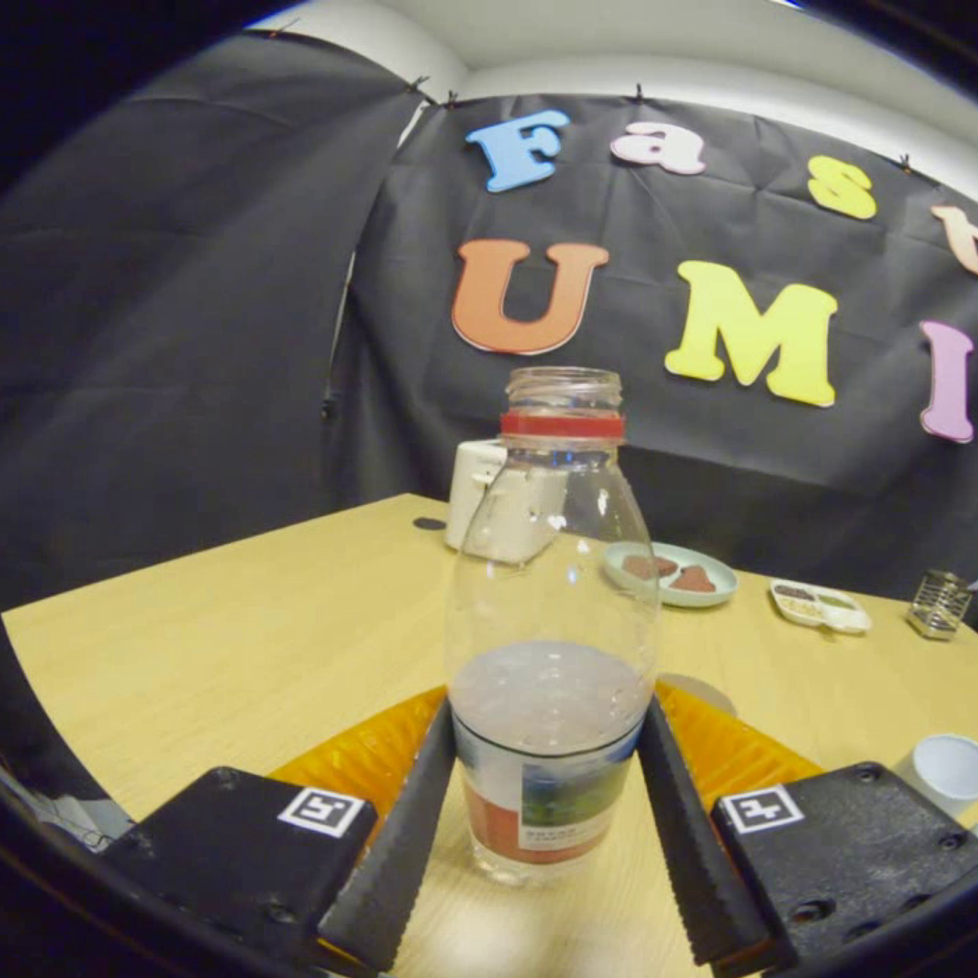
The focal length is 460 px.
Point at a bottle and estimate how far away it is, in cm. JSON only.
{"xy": [547, 621], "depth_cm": 10.2}
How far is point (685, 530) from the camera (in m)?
0.80
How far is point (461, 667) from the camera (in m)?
0.11
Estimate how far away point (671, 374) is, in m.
0.77
